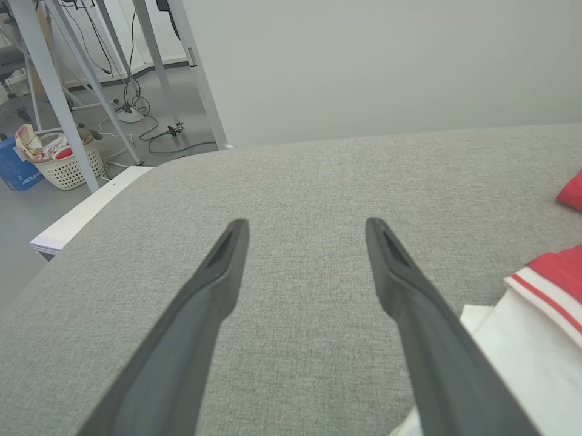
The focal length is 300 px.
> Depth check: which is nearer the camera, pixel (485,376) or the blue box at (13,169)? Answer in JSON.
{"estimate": "pixel (485,376)"}
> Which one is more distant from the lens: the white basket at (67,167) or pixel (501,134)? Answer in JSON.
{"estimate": "white basket at (67,167)"}
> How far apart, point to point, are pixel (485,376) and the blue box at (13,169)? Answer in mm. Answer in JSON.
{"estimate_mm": 1685}
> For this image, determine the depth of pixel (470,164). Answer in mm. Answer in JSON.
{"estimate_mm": 278}
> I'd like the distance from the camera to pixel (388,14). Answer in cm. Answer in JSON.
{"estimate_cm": 46.1}
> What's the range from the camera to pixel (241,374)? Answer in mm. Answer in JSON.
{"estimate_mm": 168}
